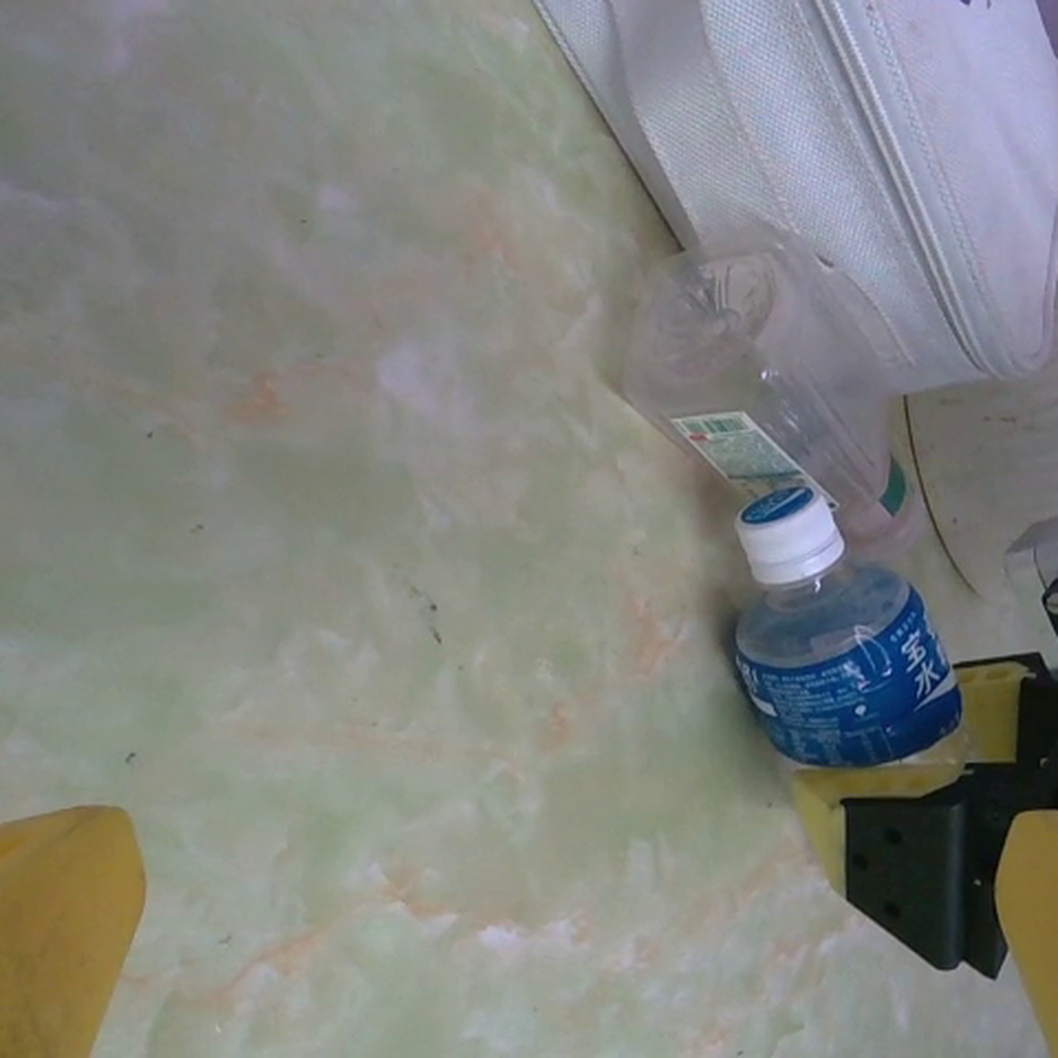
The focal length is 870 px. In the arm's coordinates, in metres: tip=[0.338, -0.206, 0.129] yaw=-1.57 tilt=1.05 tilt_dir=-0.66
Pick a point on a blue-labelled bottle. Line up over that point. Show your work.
Blue-labelled bottle: pixel (845, 666)
Where the gripper would land: (156, 766)
Gap right in the picture ≈ 0.191 m
Gap up in the picture ≈ 0.031 m
Picture right, in the arm's axes = (cos(yaw), sin(yaw)) = (cos(-1.57), sin(-1.57)) = (0.001, -1.000)
Picture up, in the arm's axes = (-sin(yaw), cos(yaw)) = (1.000, 0.001)
Move = gap right × picture right + gap up × picture up = 0.191 × (0.001, -1.000) + 0.031 × (1.000, 0.001) = (0.031, -0.191) m
Target = tip + move = (0.338, -0.206) + (0.031, -0.191) = (0.369, -0.397) m
Length of the move = √(0.031² + (-0.191)²) = 0.193 m
Already lined up (within 0.02 m)? 0.193 ≥ 0.02, so no
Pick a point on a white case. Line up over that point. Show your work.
White case: pixel (893, 131)
Where the gripper would land: (156, 766)
Gap right in the picture ≈ 0.156 m
Gap up in the picture ≈ 0.185 m
Picture right, in the arm's axes = (cos(yaw), sin(yaw)) = (cos(-1.57), sin(-1.57)) = (0.001, -1.000)
Picture up, in the arm's axes = (-sin(yaw), cos(yaw)) = (1.000, 0.001)
Move = gap right × picture right + gap up × picture up = 0.156 × (0.001, -1.000) + 0.185 × (1.000, 0.001) = (0.185, -0.156) m
Target = tip + move = (0.338, -0.206) + (0.185, -0.156) = (0.523, -0.362) m
Length of the move = √(0.185² + (-0.156)²) = 0.242 m
Already lined up (within 0.02 m)? 0.242 ≥ 0.02, so no
